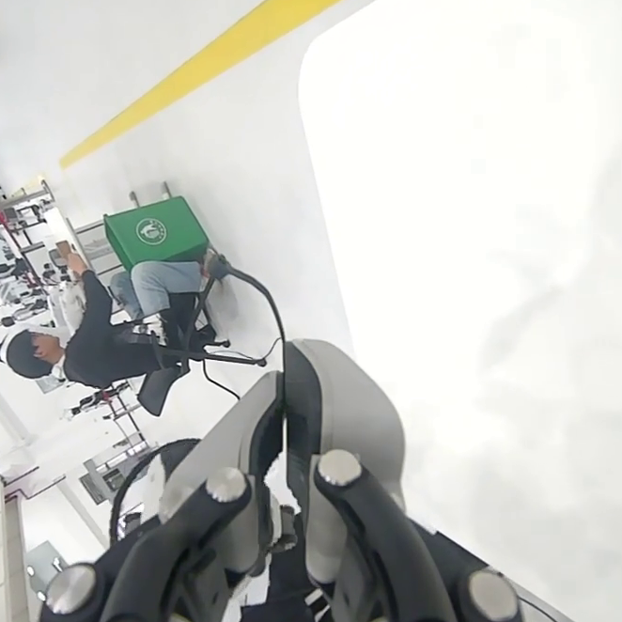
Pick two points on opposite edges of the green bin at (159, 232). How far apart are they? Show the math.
Physical size ≈ 47.5 cm
Opposite edges: (112, 248), (199, 224)
Apparent size = √((199 − 112)² + (248 − 224)²) = 90 px
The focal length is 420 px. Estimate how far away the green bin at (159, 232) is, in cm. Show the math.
Depth = focal length × physical size ÷ apparent size = 420 × 47.5 ÷ 90 = 221.7 cm
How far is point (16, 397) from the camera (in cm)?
644.0
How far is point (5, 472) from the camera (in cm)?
669.2
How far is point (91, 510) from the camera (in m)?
6.490
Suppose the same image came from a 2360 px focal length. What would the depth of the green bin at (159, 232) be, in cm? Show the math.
Depth = focal length × physical size ÷ apparent size = 2360 × 47.5 ÷ 90 = 1245.6 cm
